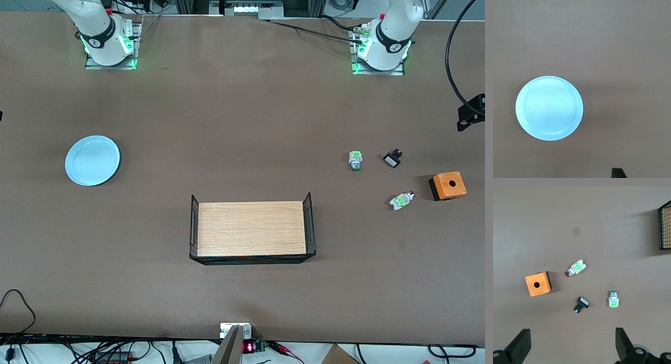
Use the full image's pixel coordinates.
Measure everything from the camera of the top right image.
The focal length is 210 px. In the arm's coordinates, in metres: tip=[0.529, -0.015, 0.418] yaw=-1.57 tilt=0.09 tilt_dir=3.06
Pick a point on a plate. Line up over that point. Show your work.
Plate: pixel (548, 108)
Where the gripper would land: (561, 87)
Error right in the image ≈ -0.037 m
Error up in the image ≈ -0.061 m
Image right, in the arm's axes = (cos(yaw), sin(yaw)) = (cos(-1.57), sin(-1.57)) = (0.001, -1.000)
Image up, in the arm's axes = (-sin(yaw), cos(yaw)) = (1.000, 0.001)
Move = error right * image right + error up * image up = -0.037 * (0.001, -1.000) + (-0.061) * (1.000, 0.001) = (-0.061, 0.037) m
Target = tip + move = (0.529, -0.015) + (-0.061, 0.037) = (0.468, 0.022) m
Distance to move = sqrt((-0.061)^2 + 0.037^2) = 0.071 m
Lined up before moving (within 0.02 m)? 0.071 >= 0.02, so no
